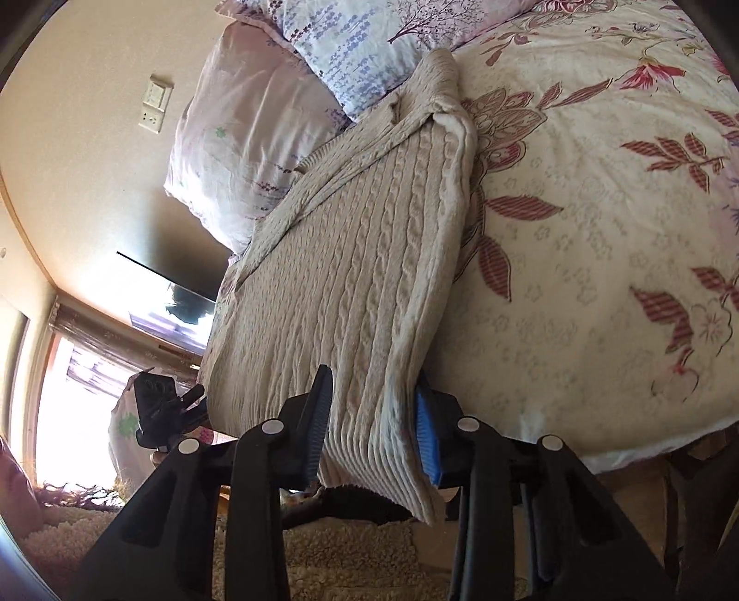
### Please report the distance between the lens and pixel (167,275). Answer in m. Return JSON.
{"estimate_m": 1.216}

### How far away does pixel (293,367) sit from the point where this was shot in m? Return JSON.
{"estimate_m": 0.201}

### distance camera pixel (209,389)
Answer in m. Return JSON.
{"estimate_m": 0.397}

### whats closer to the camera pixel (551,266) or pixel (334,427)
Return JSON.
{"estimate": "pixel (551,266)"}

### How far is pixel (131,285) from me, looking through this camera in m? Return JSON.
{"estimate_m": 1.091}

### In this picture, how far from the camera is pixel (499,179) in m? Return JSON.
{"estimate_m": 0.128}

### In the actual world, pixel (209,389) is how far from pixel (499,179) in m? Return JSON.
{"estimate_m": 0.474}

